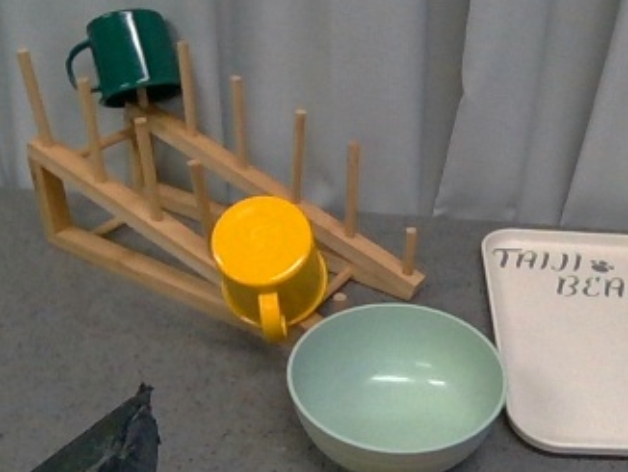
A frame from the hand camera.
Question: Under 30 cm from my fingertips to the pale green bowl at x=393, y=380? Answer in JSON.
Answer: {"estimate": false}

